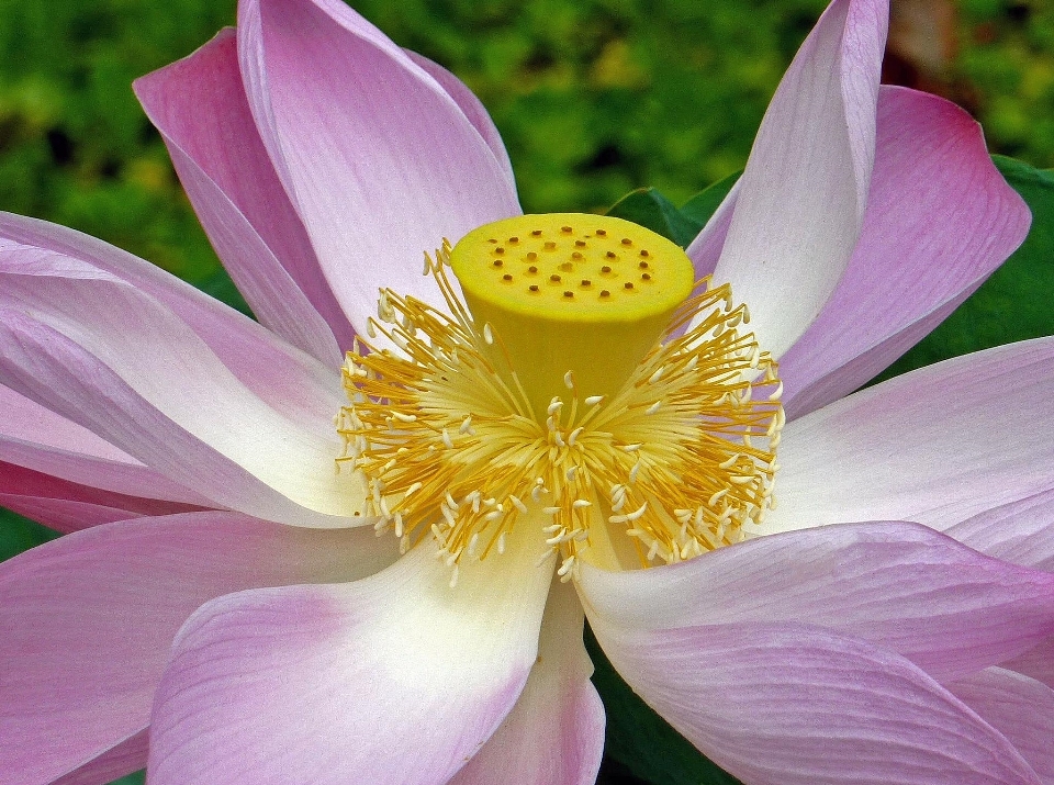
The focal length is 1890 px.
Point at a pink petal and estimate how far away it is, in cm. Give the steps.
Pixel: (908, 248)
Opposite edges: (793, 416), (974, 123)
Size in the image = √((974 - 793)² + (416 - 123)²) = 344 px
Physical size ≈ 5.5 cm
Depth = focal length · physical size / size in the image = 1890 · 5.5 / 344 = 30.2 cm
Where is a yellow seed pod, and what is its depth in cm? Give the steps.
Pixel: (572, 296)
Opposite edges: (458, 279), (675, 307)
Size in the image = √((675 - 458)² + (307 - 279)²) = 219 px
Physical size ≈ 3.2 cm
Depth = focal length · physical size / size in the image = 1890 · 3.2 / 219 = 27.6 cm
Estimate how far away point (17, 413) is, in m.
0.27
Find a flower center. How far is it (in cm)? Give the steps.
Pixel: (565, 399)
Opposite edges: (345, 385), (780, 415)
Size in the image = √((780 - 345)² + (415 - 385)²) = 436 px
Physical size ≈ 6.5 cm
Depth = focal length · physical size / size in the image = 1890 · 6.5 / 436 = 28.2 cm
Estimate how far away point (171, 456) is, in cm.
24.4
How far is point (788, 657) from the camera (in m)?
0.23
